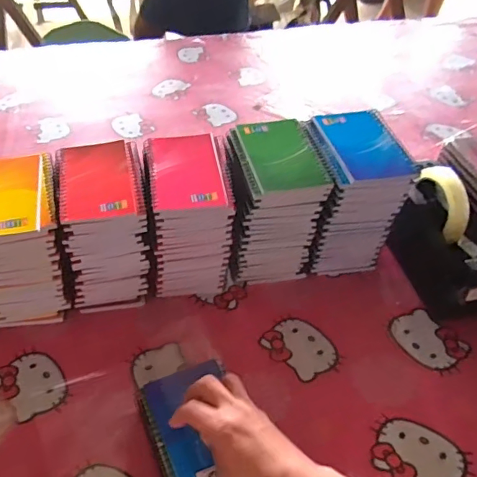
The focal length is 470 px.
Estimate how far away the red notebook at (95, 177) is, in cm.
54.8
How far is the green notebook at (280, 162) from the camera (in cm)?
56.6
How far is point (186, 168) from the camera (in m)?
0.553
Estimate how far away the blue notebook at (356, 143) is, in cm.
57.6
